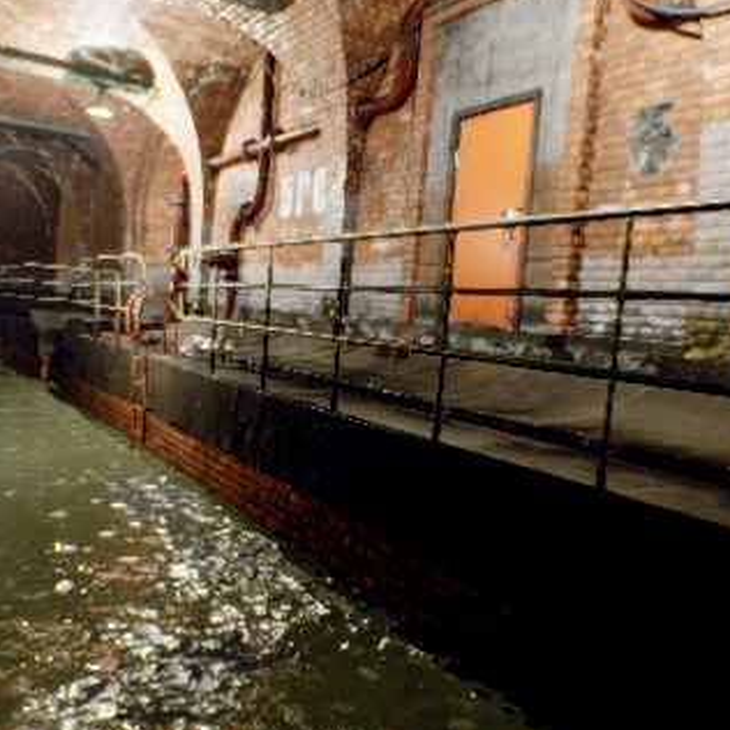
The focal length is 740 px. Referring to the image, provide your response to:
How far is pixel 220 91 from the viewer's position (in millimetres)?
12668

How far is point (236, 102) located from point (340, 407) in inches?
349

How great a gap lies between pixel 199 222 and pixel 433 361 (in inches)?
303

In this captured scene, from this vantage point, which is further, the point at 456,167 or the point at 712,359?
the point at 456,167

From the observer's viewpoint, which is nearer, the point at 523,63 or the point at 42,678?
the point at 523,63

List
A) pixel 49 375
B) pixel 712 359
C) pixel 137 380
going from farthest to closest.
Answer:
pixel 49 375 → pixel 137 380 → pixel 712 359

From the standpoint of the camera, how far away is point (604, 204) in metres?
6.34

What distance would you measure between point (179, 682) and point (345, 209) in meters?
6.04

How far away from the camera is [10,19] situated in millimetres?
10877

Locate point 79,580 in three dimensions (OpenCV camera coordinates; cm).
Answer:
(-494, 375, 1252)

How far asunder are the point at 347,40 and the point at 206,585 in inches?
250

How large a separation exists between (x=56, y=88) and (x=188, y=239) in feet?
25.4

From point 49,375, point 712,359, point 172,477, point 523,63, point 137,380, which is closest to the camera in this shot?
point 712,359

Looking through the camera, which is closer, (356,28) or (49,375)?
(356,28)

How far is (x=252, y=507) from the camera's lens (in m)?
6.74

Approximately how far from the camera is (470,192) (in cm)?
768

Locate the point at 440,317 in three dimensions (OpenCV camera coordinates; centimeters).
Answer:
(79, -49, 796)

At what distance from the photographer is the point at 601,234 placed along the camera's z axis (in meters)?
6.35

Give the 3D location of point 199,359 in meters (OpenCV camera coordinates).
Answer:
(-2.17, -0.06, 9.62)

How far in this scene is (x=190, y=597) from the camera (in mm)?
4827

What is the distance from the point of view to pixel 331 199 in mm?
9716

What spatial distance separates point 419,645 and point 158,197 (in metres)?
14.9

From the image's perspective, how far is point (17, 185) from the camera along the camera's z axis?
25.2 metres
